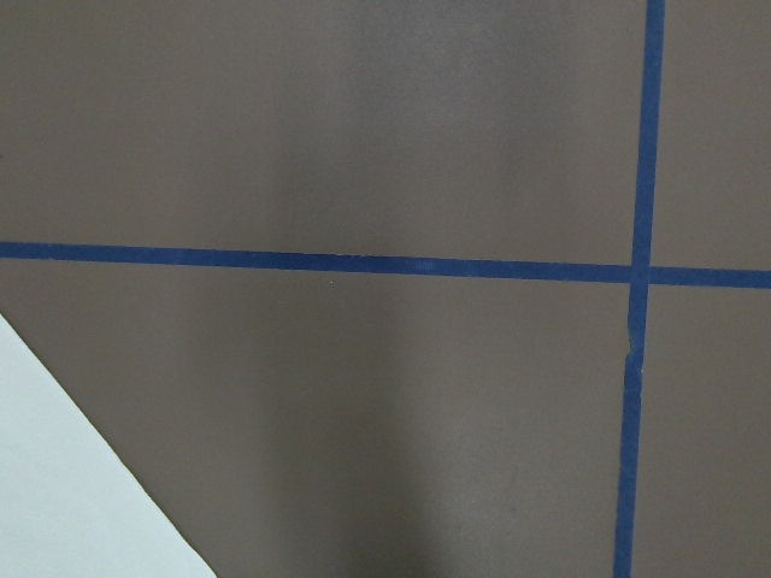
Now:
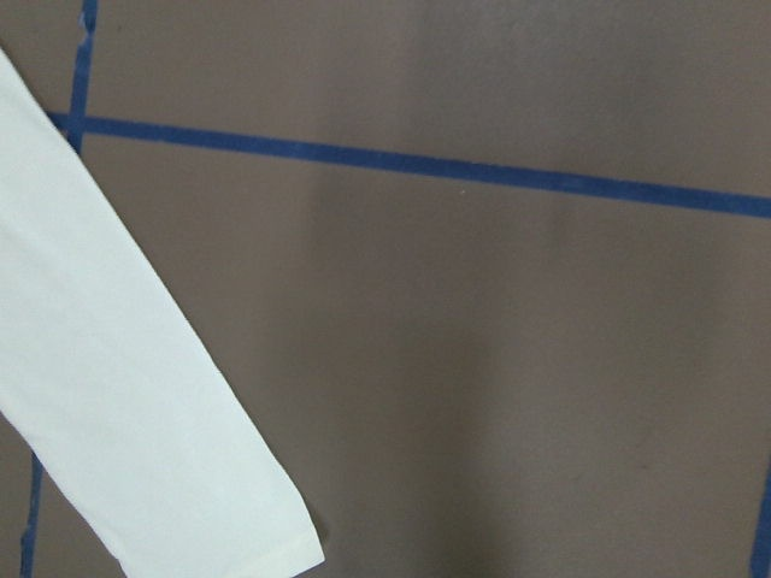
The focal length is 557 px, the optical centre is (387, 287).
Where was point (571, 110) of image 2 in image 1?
[416, 202]
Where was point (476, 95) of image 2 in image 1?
[333, 196]
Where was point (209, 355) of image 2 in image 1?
[115, 454]
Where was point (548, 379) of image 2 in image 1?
[425, 441]
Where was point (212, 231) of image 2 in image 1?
[107, 338]
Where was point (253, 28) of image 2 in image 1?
[126, 150]
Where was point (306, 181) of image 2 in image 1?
[189, 284]
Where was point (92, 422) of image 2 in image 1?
[10, 529]
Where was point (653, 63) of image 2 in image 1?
[480, 156]
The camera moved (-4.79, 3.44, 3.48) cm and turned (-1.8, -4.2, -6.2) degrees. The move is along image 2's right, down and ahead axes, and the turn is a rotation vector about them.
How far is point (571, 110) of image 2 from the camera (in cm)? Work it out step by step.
Same point in image 1: (416, 202)
Lens distortion: small
Without the rotation = (416, 202) rotated by (1.8, 4.2, 6.2) degrees = (467, 189)
Shift in x = 467 − 571 = -104 px
Pixels from centre = 467 − 387 = 80 px
Depth = (focal length × move right − pixels from centre × move ahead) ÷ shift = (557 × (-4.79) − 80 × 3.48) ÷ (-104) = (-2668.03 − 278.4) ÷ (-104) = -2946.43 ÷ (-104) = 28.3 cm
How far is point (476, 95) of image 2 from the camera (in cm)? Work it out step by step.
Same point in image 1: (333, 196)
Lens distortion: small
Without the rotation = (333, 196) rotated by (1.8, 4.2, 6.2) degrees = (385, 175)
Shift in x = 385 − 476 = -91 px
Pixels from centre = 385 − 387 = -2 px
Depth = (focal length × move right − pixels from centre × move ahead) ÷ shift = (557 × (-4.79) − (-2) × 3.48) ÷ (-91) = (-2668.03 − (-6.96)) ÷ (-91) = -2661.07 ÷ (-91) = 29.2 cm
